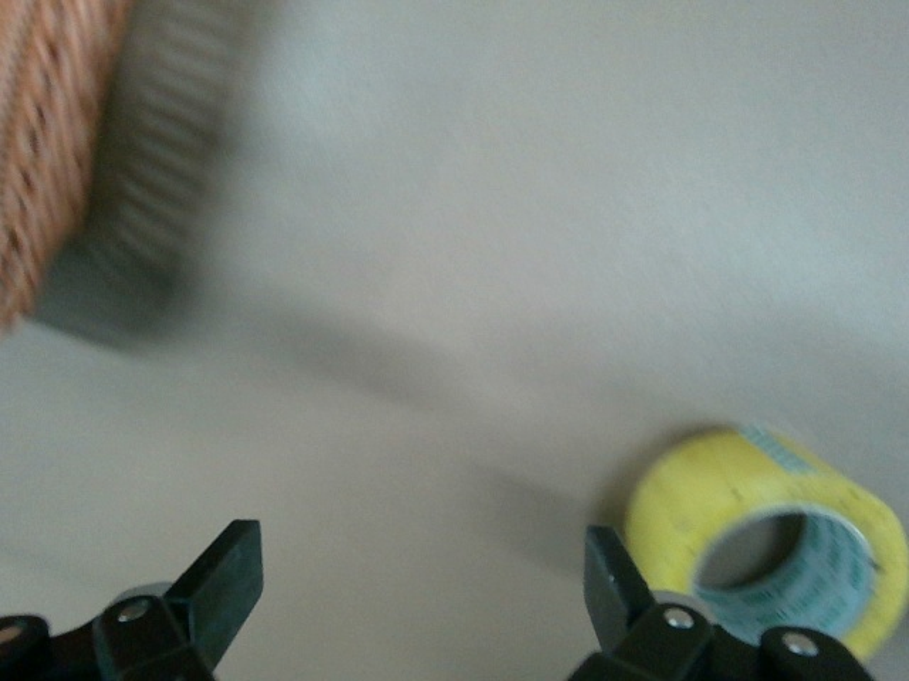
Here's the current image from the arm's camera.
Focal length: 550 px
(1) My camera shows the tape; should I move up or down in this frame to point straight at it?
Solution: down
(2) Quick one: is the tape leftward of the tool tip? Answer yes or no.
Solution: no
(3) Looking down the gripper's axis, how far ahead of the tips is the brown basket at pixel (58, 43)?
Solution: approximately 0.032 m
